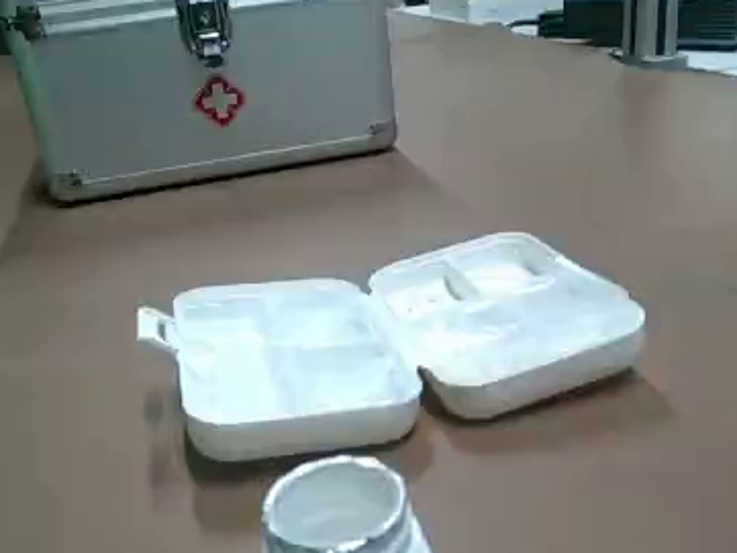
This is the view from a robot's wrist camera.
distance camera the spot at column 654, row 70
78.4 cm.
Compare the spot at column 478, row 41 with the spot at column 678, row 329: which one is closer to the camera?
The spot at column 678, row 329.
What's the range from the camera to the spot at column 358, row 507?
14.5 cm.
How far away does the spot at column 544, row 149 sit from the point where this was shot?
55.8 cm.
Of the spot at column 439, row 64 and the spot at column 615, row 392, which one is farther from the camera?
The spot at column 439, row 64.
Measure how far the spot at column 544, row 149 and the spot at column 678, row 329 are from each other.
28.2 cm.
How far is the spot at column 615, row 392 from the spot at column 478, row 41?
91.2 cm.
